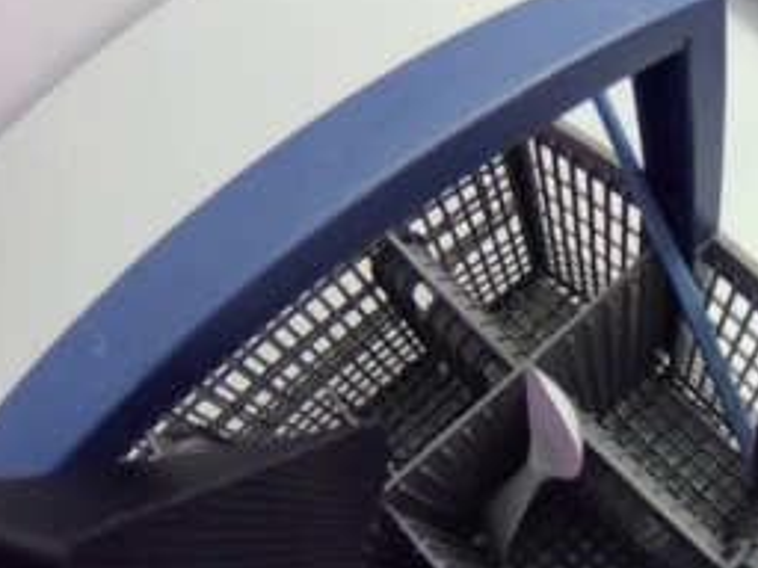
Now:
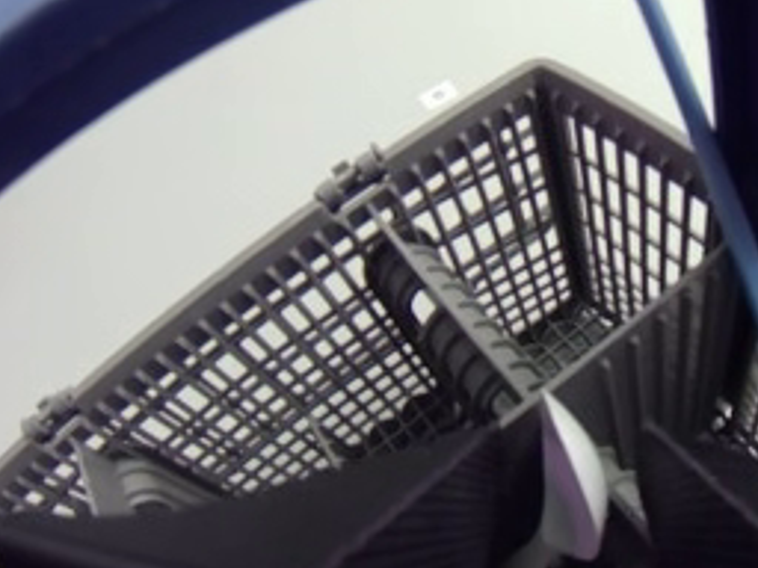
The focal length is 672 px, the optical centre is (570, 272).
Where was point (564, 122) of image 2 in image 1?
[526, 142]
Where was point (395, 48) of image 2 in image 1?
[354, 42]
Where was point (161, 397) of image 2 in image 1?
[213, 384]
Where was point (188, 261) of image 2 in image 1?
hidden
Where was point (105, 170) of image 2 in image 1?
[87, 170]
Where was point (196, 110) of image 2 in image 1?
[170, 108]
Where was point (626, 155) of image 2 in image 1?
[576, 169]
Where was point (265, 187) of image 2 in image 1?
hidden
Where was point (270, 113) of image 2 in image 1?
[243, 109]
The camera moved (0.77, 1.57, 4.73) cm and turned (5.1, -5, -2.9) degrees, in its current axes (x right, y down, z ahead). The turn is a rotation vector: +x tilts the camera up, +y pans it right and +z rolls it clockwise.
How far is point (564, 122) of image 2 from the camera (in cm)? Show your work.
Match in image 1: (526, 142)
Lens distortion: small
Corrected for the turn = (526, 142) rotated by (-5.1, 5, 2.9) degrees = (590, 203)
Parallax in y = 203 - 122 = 81 px
Pixels from centre = 203 - 272 = -69 px
Depth = (focal length · move down - pixels from centre · move ahead) / parallax = (672 · 1.57 - (-69) · 4.73) / 81 = (1055.04 - (-326.37)) / 81 = 1381.41 / 81 = 17.1 cm
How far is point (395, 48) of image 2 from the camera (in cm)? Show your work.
Match in image 1: (354, 42)
Lens distortion: too large to triangulate
Depth ≈ 37.6 cm
